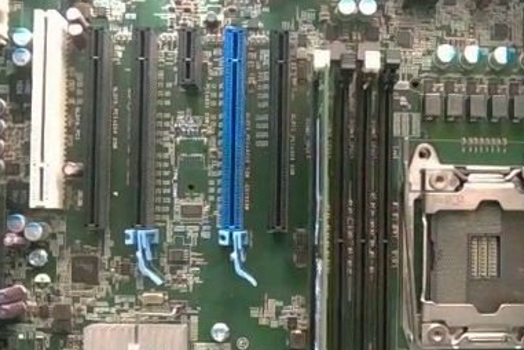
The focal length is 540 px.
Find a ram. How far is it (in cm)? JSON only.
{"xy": [321, 225], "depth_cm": 24.6}
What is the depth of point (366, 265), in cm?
25.0
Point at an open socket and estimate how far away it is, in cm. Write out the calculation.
Pixel: (487, 252)
Edges: (485, 167), (485, 349)
Size in pixels = 349 − 167 = 182 px
True size ≈ 8.4 cm
Depth = focal length × true size / size in pixels = 540 × 8.4 / 182 = 24.9 cm
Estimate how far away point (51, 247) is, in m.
0.25
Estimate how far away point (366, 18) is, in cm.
25.2
